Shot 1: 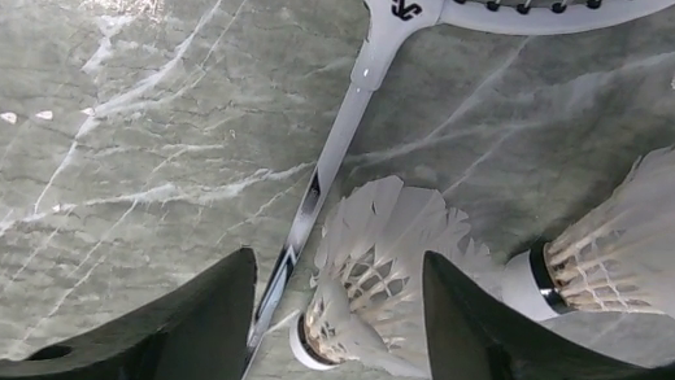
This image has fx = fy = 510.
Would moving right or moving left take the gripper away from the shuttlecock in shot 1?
Left.

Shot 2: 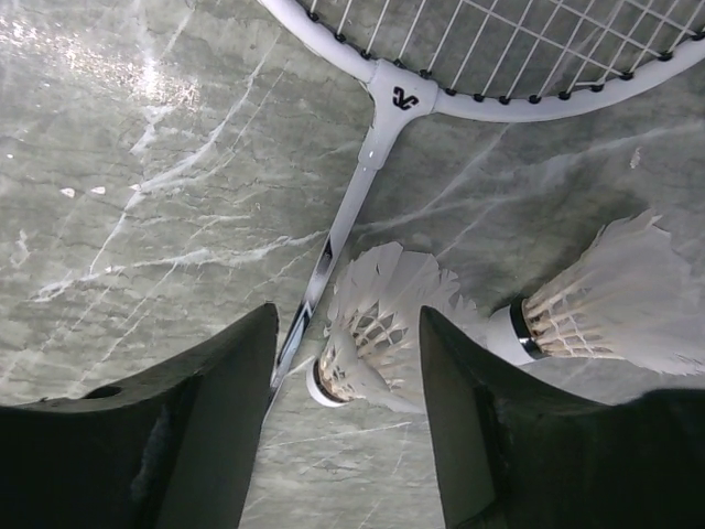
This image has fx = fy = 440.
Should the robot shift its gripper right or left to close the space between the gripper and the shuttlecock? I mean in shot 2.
Right.

